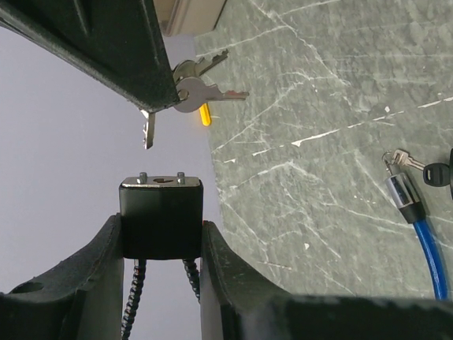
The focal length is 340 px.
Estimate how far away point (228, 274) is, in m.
0.087
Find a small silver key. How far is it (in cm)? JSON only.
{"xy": [402, 158], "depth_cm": 42.2}
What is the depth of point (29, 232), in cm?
66.4
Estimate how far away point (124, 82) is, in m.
0.118
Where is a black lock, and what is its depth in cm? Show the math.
Location: (161, 199)
Endpoints: (161, 176), (161, 259)
Span in the image = 259 − 176 = 83 px
True span ≈ 3.4 cm
Depth = focal length × true span / span in the image = 340 × 3.4 / 83 = 13.9 cm
